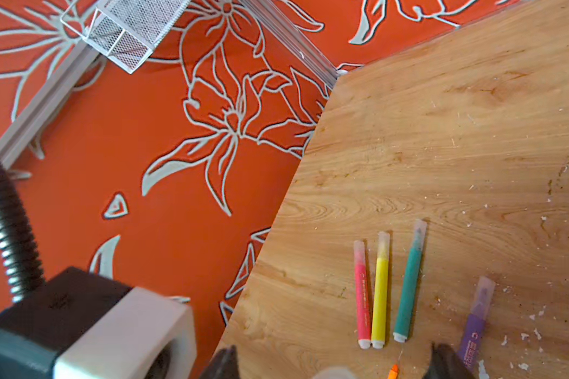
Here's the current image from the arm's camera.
Which side of the red-pink pen at pixel (362,291) would I tap, right or left as seen in the image, to move it closer to the purple pen at pixel (477,320)?
left
Shifting the gripper to the camera's left: is that moving closer to the purple pen at pixel (477,320)?
no
